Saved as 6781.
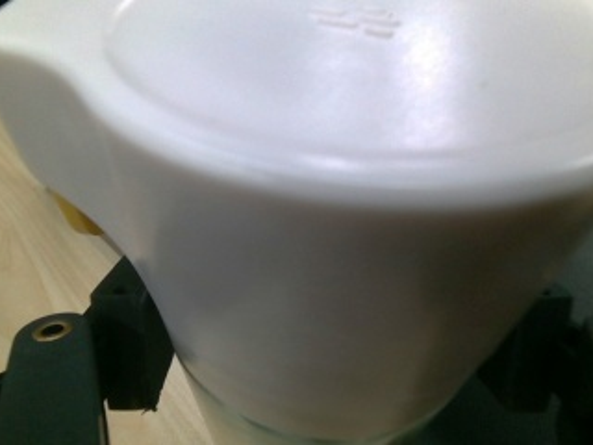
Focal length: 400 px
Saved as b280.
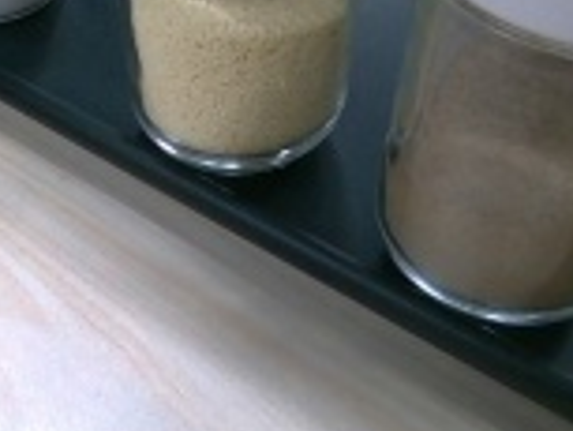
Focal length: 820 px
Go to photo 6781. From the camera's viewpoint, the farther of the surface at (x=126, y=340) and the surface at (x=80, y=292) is the surface at (x=80, y=292).
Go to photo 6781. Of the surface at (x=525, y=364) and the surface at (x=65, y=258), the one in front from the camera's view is the surface at (x=525, y=364).
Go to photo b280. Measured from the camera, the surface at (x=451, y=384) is 184 mm away.
